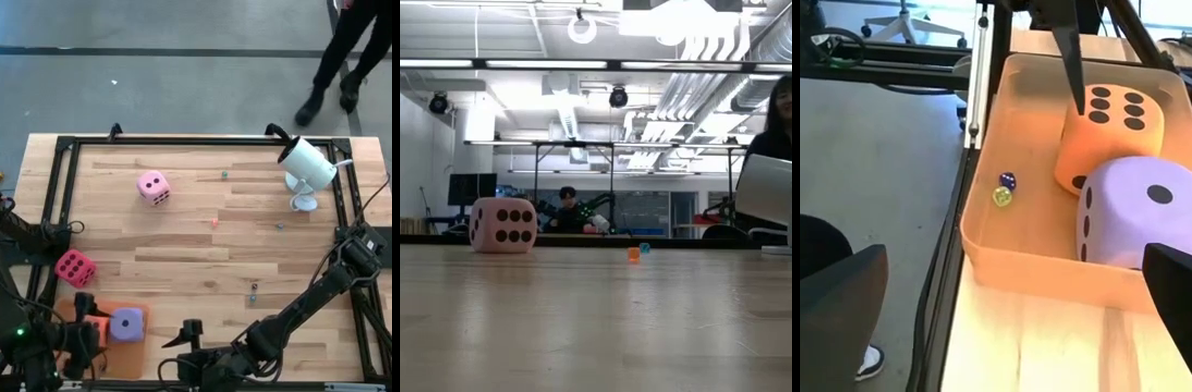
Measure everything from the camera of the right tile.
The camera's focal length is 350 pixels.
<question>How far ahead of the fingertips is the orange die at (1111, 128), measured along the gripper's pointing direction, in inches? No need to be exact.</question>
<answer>7 inches.</answer>
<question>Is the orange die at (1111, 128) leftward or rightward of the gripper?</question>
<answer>Right.</answer>
